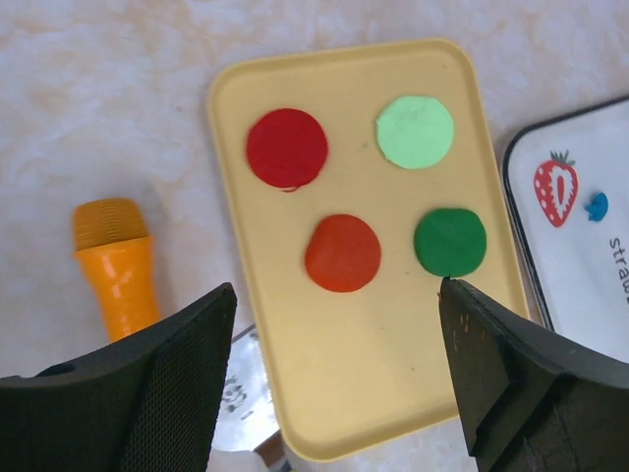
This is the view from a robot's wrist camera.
From the lens, the spot at pixel (x=110, y=128) is about 32 centimetres away.
From the lens, the spot at pixel (x=90, y=86) is about 32 centimetres away.
The distance between the camera and the yellow tray at (x=354, y=374) comes out to 33 centimetres.
The camera depth at the spot at pixel (x=60, y=199) is 31 centimetres.
